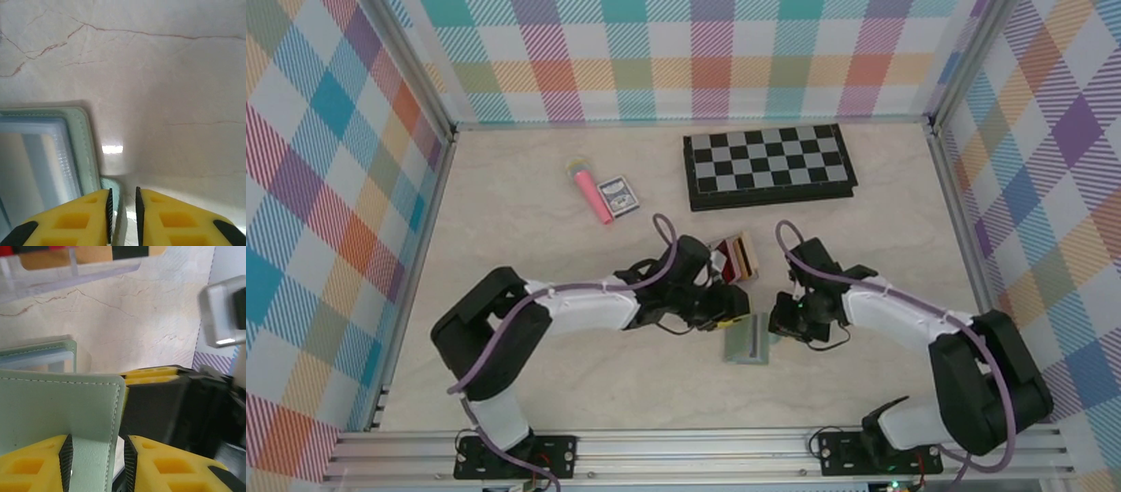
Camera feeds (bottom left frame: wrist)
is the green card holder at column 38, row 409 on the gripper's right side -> No.
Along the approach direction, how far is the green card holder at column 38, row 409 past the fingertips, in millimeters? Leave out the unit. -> 7
